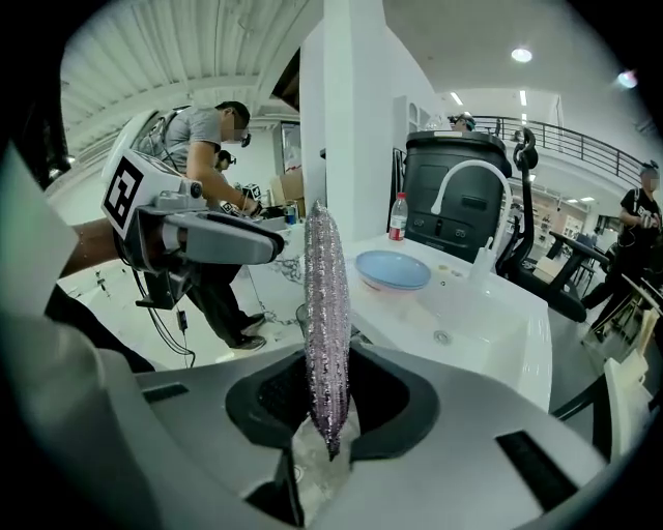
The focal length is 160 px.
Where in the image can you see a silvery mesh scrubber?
(327, 310)

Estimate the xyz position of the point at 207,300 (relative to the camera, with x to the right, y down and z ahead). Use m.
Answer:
(-0.656, 0.189, 0.672)

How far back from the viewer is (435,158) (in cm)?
62.6

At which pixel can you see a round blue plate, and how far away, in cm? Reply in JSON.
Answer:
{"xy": [394, 270], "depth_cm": 52.8}

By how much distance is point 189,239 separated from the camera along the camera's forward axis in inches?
3.70

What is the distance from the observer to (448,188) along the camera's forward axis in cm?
63.7

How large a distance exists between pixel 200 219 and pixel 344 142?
2.192 feet

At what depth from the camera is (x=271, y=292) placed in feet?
2.992

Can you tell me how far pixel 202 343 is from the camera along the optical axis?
3.006 feet

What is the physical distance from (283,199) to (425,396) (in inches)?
66.88

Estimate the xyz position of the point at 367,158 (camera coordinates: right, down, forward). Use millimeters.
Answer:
(138, -440, 572)

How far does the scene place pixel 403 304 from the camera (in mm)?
380

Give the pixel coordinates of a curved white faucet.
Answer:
(483,261)

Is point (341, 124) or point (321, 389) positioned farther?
point (341, 124)

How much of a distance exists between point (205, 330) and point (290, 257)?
3.268 ft

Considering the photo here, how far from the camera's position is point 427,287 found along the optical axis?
1.432 ft

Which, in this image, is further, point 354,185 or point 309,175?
point 309,175

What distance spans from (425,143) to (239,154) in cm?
332.1

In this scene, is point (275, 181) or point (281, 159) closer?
point (275, 181)

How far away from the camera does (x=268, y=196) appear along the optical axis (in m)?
1.817
